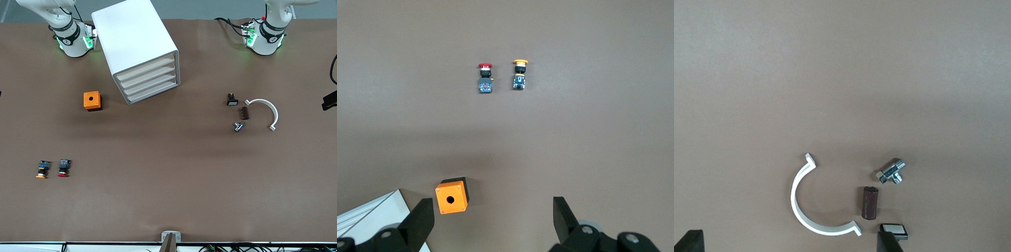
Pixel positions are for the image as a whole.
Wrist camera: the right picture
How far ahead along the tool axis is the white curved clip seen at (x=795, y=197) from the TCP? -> 0.433 m
